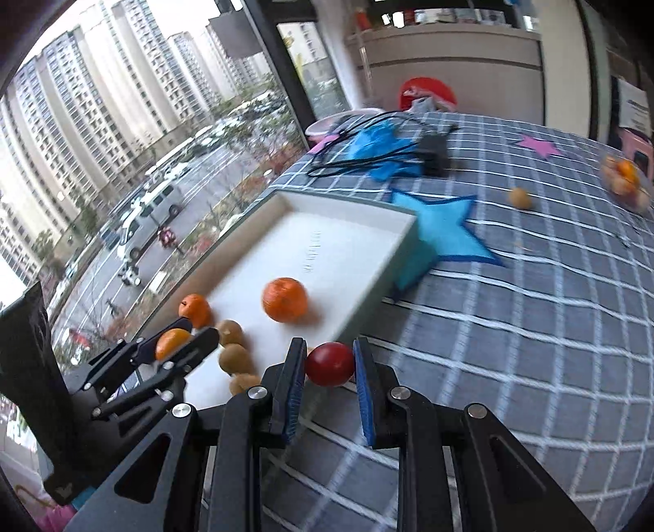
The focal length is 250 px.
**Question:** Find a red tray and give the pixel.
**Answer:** No red tray in view, so I can't say.

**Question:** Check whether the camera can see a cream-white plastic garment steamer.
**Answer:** No.

**Question:** What is the distance between the camera and the point at (157, 336)?
**Answer:** Approximately 158 mm.

**Question:** Can you measure the point at (317, 210) to the point at (412, 81)?
**Answer:** Approximately 1184 mm.

**Question:** At which pixel can you see a small red fruit, and how far away, in mm?
**Answer:** (330, 364), 109 mm

